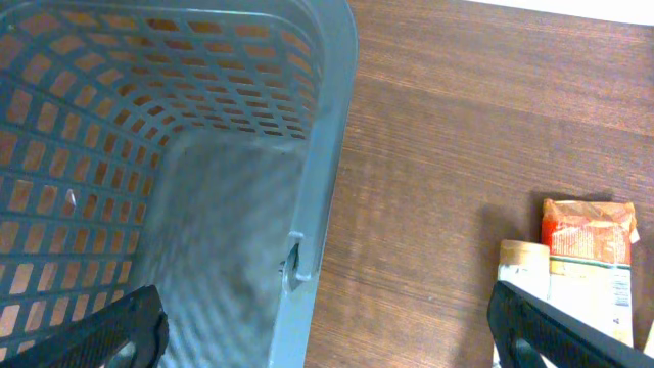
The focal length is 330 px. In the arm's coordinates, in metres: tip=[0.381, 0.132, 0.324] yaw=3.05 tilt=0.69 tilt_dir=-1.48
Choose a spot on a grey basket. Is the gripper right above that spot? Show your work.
Grey basket: pixel (322, 204)
Going straight down, the gripper lands at: (365, 269)
Error right in the picture ≈ -0.008 m
Error up in the picture ≈ 0.034 m
Picture right, in the arm's axes = (cos(yaw), sin(yaw)) = (cos(3.05), sin(3.05)) = (-0.996, 0.091)
Picture up, in the arm's axes = (-sin(yaw), cos(yaw)) = (-0.091, -0.996)
Move = error right × picture right + error up × picture up = -0.008 × (-0.996, 0.091) + 0.034 × (-0.091, -0.996) = (0.005, -0.035) m
New position = tip + move = (0.381, 0.132) + (0.005, -0.035) = (0.386, 0.097) m
Length of the move = √(0.005² + (-0.035)²) = 0.035 m
Lined up (within 0.02 m)? 0.035 ≥ 0.02, so no
